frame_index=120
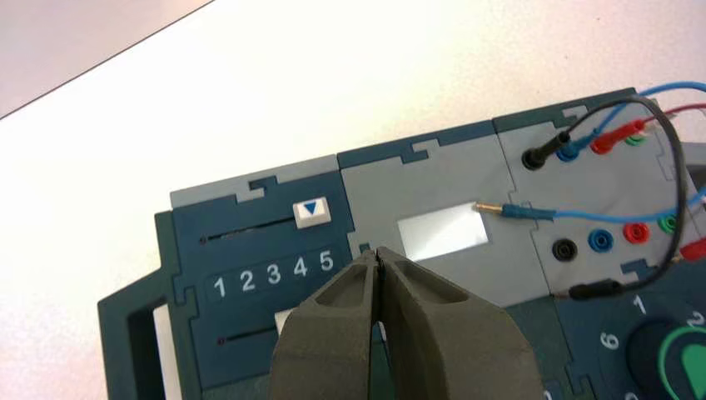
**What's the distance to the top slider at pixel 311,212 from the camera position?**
19.2 centimetres.

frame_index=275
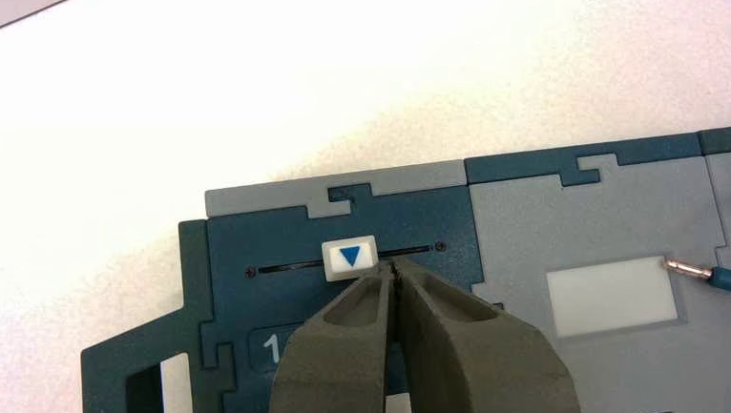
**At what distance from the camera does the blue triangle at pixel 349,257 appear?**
14.9 centimetres.

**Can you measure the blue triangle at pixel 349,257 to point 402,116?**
12.8 centimetres.

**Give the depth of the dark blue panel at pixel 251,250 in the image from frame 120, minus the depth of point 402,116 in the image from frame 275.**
-5.1 centimetres.

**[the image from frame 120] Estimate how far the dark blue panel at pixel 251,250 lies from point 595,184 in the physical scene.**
20.6 centimetres.

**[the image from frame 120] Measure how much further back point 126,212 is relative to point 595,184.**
7.4 centimetres.

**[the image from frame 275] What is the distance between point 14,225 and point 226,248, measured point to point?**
16.8 centimetres.

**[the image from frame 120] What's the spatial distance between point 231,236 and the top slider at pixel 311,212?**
4.9 centimetres.

